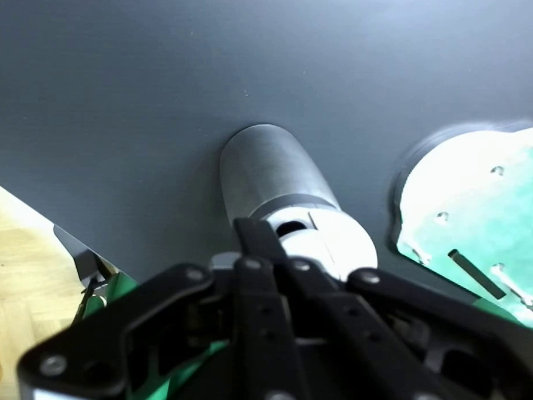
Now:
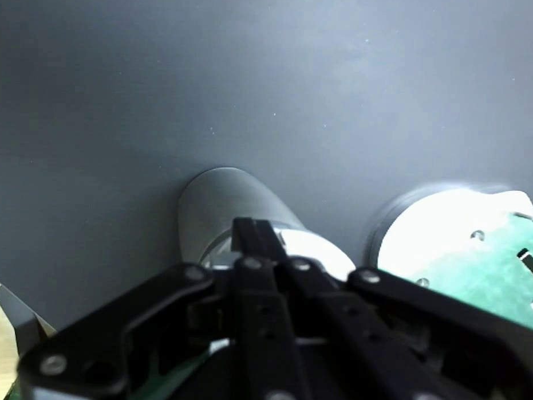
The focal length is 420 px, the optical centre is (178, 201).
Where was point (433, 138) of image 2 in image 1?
[459, 81]
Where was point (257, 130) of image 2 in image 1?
[288, 88]
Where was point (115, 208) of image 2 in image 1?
[164, 168]
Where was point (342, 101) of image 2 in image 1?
[370, 54]
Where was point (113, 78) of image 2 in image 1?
[153, 52]
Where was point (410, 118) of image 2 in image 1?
[437, 64]
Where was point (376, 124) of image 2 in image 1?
[403, 73]
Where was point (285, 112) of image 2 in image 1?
[315, 68]
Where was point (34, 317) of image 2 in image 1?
[89, 250]
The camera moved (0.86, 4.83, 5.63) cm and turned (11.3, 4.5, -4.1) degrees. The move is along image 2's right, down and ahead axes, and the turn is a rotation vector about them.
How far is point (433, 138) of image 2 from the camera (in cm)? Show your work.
Same point in image 1: (459, 81)
Lens distortion: small
With the camera's turn undone = (459, 81) rotated by (-11.3, -4.5, 4.1) degrees = (410, 188)
Disparity in y = 188 - 138 = 50 px
Pixels from centre = 188 - 201 = -13 px
Depth = (focal length × move down - pixels from centre × move ahead) / disparity = (420 × 4.83 - (-13) × 5.63) / 50 = (2028.6 - (-73.19)) / 50 = 2101.79 / 50 = 42.0 cm
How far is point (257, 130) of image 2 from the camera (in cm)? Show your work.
Same point in image 1: (288, 88)
Lens distortion: small
With the camera's turn undone = (288, 88) rotated by (-11.3, -4.5, 4.1) degrees = (255, 181)
Disparity in y = 181 - 130 = 51 px
Pixels from centre = 181 - 201 = -20 px
Depth = (focal length × move down - pixels from centre × move ahead) / disparity = (420 × 4.83 - (-20) × 5.63) / 51 = (2028.6 - (-112.6)) / 51 = 2141.2 / 51 = 42.0 cm
